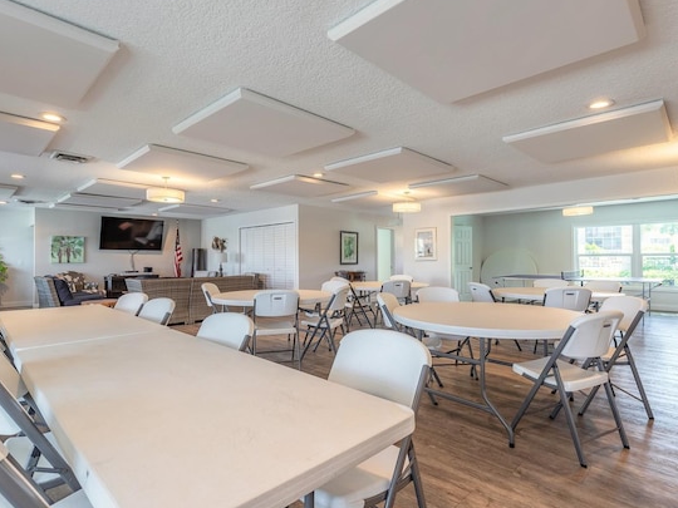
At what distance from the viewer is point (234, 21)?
5.82ft

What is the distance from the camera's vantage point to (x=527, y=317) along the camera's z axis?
8.31 ft

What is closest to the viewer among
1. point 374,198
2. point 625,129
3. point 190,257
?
point 625,129

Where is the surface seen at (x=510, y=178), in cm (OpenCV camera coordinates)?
(249, -110, 533)

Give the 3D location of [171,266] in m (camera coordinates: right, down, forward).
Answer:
(-4.86, 0.36, 10.62)

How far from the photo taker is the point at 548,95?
2.57 meters

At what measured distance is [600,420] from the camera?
259cm

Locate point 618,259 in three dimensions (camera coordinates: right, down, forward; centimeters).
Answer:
(630, 11, 827)

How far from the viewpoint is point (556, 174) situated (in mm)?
5124

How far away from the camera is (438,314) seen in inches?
105

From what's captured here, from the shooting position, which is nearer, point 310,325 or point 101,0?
point 101,0

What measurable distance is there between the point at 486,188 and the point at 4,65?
18.8 ft

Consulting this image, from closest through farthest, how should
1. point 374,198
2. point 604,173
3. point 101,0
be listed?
1. point 101,0
2. point 604,173
3. point 374,198

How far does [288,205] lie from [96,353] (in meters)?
6.52

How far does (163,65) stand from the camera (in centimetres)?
216

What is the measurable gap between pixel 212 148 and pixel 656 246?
9.08 meters

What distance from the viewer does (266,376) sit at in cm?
125

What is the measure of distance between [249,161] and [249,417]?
12.4 ft

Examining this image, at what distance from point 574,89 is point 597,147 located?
1.40 metres

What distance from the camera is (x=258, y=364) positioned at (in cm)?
140

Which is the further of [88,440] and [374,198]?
[374,198]

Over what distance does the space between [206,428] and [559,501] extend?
179 cm
